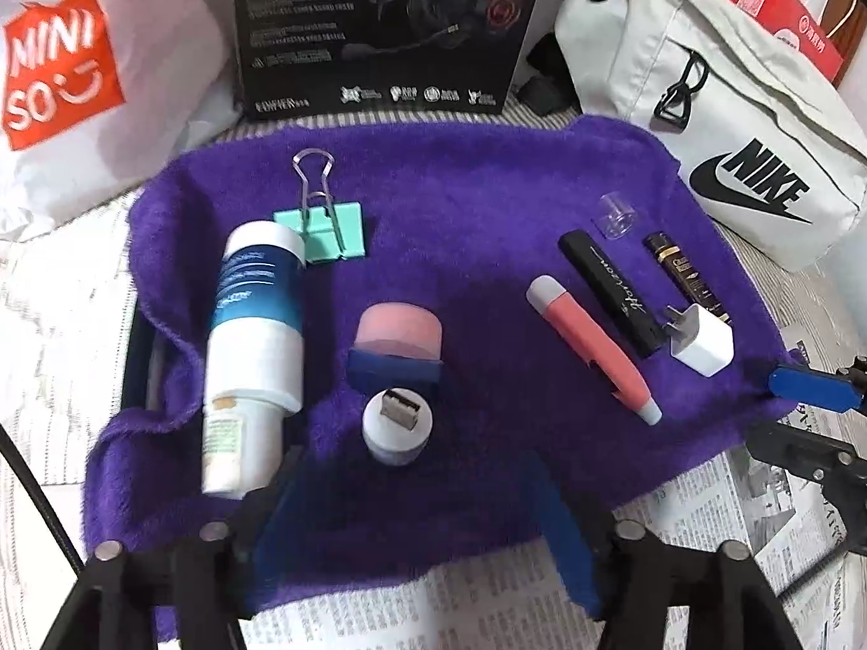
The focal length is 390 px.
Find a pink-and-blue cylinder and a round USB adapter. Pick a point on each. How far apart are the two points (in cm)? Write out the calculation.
Pink-and-blue cylinder: at (398, 345), depth: about 14.5 cm
Round USB adapter: at (395, 425), depth: about 12.6 cm
Difference in the image plane: about 2.7 cm
Depth difference = 14.5 - 12.6 = 1.9 cm
Distance = sqrt(difference in the image plane^2 + depth difference^2) = sqrt(2.7^2 + 1.9^2) = 3.3 cm
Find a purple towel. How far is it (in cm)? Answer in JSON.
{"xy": [479, 197], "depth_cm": 21.7}
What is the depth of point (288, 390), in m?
0.123
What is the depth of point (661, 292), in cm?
20.3
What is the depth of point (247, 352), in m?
0.121
